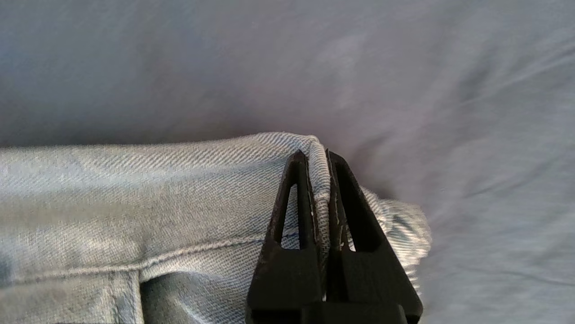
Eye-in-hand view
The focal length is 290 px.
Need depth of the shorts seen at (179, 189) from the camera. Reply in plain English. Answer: Its depth is about 13.5 centimetres.
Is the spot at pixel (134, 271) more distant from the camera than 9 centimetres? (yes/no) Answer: yes
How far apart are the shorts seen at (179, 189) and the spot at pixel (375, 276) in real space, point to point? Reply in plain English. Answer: 9.6 centimetres or so.
